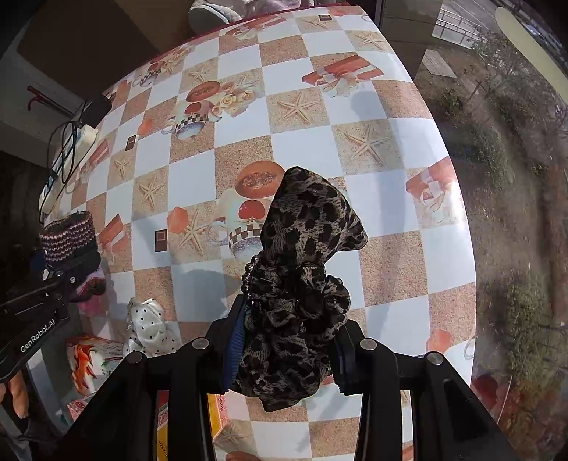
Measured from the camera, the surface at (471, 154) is 78.1 centimeters away.
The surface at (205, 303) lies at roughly 21.7 centimeters from the camera.
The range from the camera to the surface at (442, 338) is 16.9 centimeters.
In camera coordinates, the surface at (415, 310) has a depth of 18.1 centimeters.
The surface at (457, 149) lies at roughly 80.0 centimeters from the camera.
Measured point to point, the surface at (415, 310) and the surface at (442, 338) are 4.8 centimeters apart.
